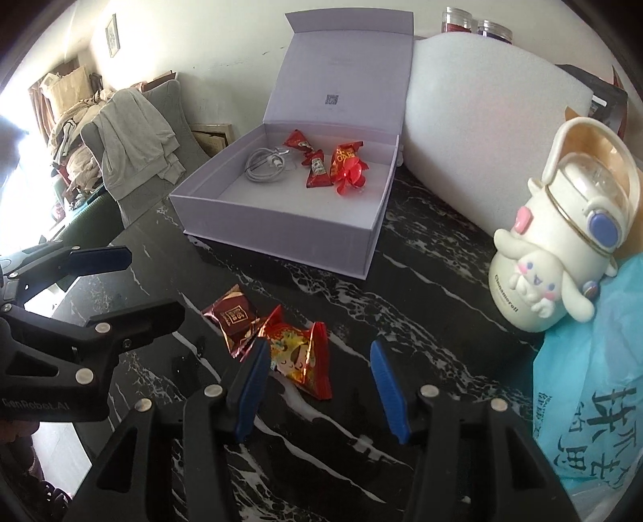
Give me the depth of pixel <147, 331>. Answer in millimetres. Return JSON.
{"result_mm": 89}
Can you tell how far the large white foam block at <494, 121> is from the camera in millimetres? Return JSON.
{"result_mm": 179}
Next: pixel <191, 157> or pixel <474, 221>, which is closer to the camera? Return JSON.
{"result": "pixel <474, 221>"}
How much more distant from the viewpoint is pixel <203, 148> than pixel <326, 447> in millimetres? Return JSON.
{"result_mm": 786}
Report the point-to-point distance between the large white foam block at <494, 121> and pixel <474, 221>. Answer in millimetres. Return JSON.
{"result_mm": 128}
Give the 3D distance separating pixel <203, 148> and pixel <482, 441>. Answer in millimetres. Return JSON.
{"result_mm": 1230}
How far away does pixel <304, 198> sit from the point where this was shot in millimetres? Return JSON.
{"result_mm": 293}
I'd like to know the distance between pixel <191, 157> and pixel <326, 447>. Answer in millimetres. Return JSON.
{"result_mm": 1035}
